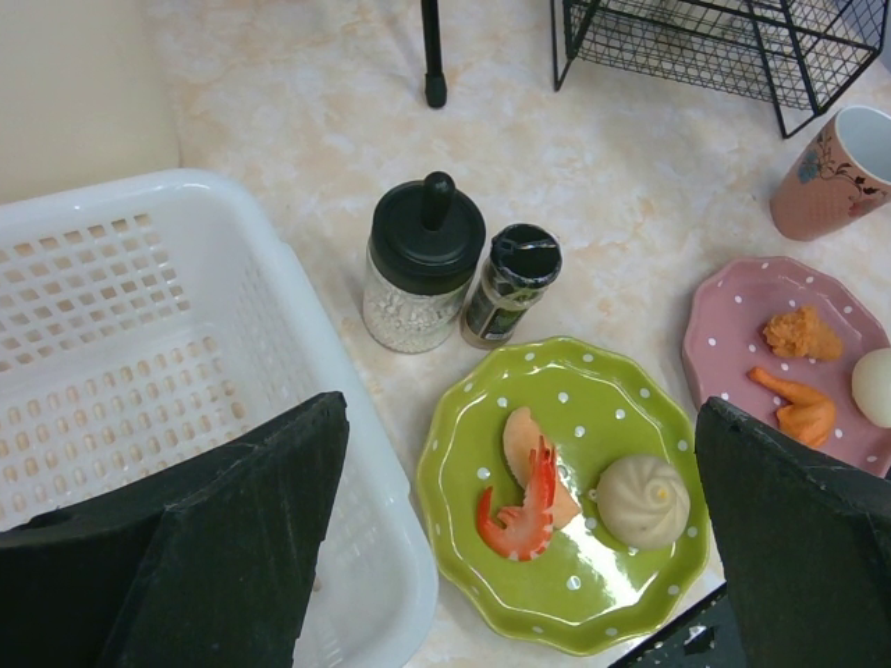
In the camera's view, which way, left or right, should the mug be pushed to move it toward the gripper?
left
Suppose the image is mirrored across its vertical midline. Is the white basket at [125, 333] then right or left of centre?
right
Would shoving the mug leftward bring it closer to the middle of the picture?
yes
